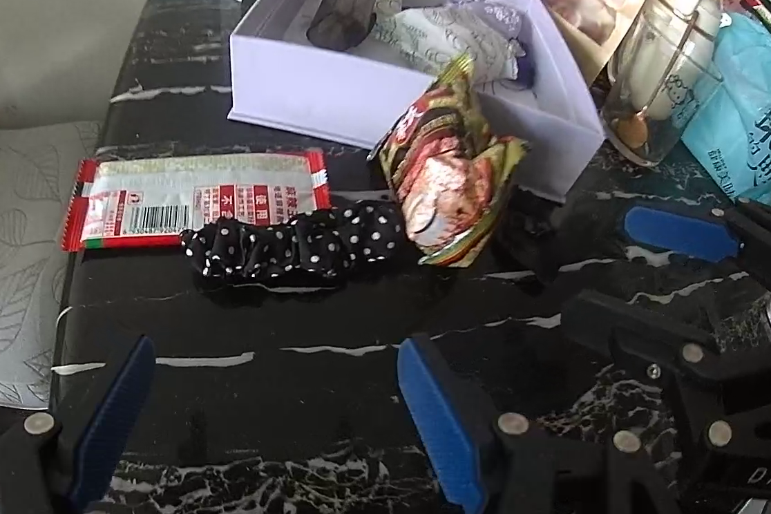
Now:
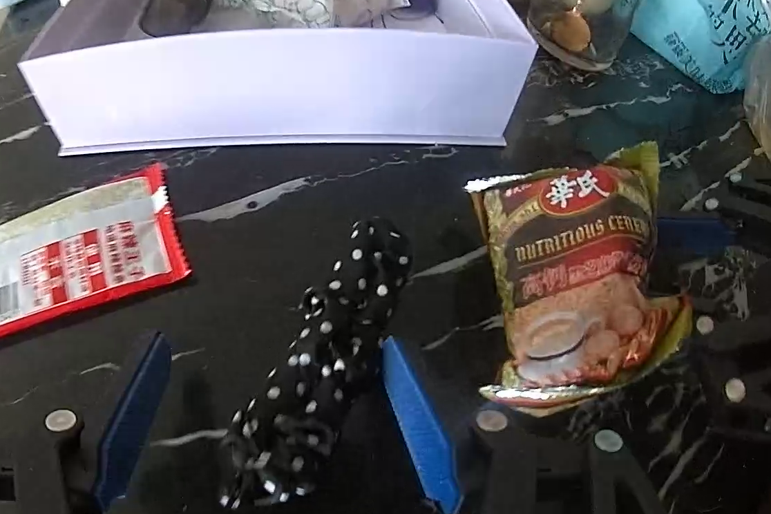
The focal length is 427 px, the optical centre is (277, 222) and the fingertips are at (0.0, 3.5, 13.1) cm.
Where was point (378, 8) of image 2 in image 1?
[492, 75]
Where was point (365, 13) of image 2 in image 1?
[482, 77]
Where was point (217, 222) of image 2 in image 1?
[357, 203]
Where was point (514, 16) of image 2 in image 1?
[593, 111]
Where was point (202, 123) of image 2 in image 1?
[354, 127]
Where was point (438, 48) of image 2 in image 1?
[531, 120]
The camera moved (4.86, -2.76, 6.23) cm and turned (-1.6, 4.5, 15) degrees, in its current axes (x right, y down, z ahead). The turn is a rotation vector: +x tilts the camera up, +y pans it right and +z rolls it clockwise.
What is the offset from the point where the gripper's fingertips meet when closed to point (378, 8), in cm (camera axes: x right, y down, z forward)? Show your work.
Same point in image 1: (492, 75)
Lens distortion: too large to triangulate
Depth ≈ 24.4 cm
Right of the camera ≈ 6.5 cm
Down from the camera ≈ -13.8 cm
Offset = (right, down, depth) − fingertips = (6.5, -13.8, 24.4) − (0.0, 3.5, 13.1) = (6.5, -17.3, 11.3) cm
Between the fingers? no
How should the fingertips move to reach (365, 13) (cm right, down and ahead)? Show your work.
Same point in image 1: (482, 77)
Lens distortion: too large to triangulate
Depth ≈ 23.9 cm
Right of the camera ≈ 5.4 cm
Down from the camera ≈ -13.0 cm
Offset = (right, down, depth) − fingertips = (5.4, -13.0, 23.9) − (0.0, 3.5, 13.1) = (5.4, -16.5, 10.8) cm
Between the fingers? no
